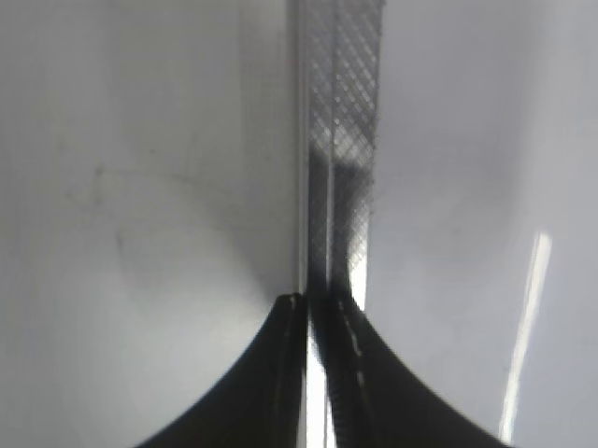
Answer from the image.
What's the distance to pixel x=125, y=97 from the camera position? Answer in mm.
101 millimetres.
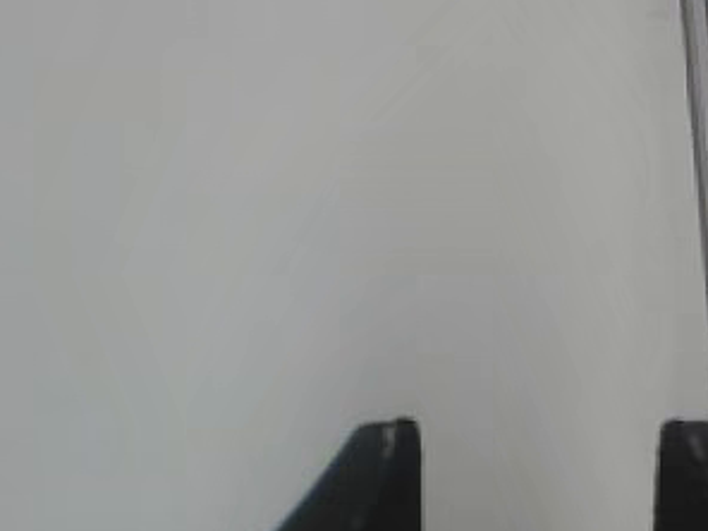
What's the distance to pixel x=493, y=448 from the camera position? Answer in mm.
359 millimetres.
